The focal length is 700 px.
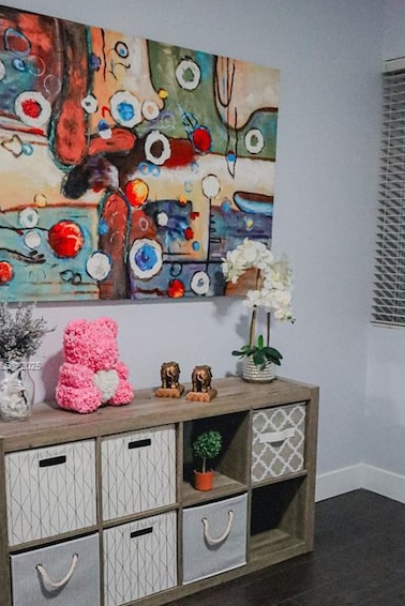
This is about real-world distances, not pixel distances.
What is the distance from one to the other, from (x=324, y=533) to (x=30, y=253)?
1759 millimetres

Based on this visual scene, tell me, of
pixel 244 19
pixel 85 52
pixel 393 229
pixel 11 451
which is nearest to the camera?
pixel 11 451

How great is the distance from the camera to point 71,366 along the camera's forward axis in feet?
7.86

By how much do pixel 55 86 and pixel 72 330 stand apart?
2.74 ft

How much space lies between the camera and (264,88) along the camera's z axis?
3.04 metres

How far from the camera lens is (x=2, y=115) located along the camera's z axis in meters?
2.40

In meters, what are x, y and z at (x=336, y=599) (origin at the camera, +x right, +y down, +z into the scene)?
(0.50, 1.10, 2.49)

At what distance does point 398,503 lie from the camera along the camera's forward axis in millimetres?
3427

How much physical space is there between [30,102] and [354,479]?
2.41 metres

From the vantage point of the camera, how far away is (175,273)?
9.33ft

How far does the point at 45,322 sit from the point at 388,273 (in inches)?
73.1

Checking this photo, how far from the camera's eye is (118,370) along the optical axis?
251 cm

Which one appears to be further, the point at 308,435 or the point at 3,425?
the point at 308,435

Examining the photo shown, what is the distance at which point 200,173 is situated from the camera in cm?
287

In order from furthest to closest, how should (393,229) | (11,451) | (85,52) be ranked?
(393,229) → (85,52) → (11,451)

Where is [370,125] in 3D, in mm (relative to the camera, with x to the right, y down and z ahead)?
(839, -880, 3549)

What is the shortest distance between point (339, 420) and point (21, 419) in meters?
1.82

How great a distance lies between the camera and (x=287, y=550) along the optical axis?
2.81 metres

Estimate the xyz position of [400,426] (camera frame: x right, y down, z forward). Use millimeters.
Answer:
(1010, 631, 3494)

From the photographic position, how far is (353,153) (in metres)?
3.48

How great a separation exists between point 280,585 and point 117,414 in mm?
937

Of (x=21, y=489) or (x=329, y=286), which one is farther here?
(x=329, y=286)
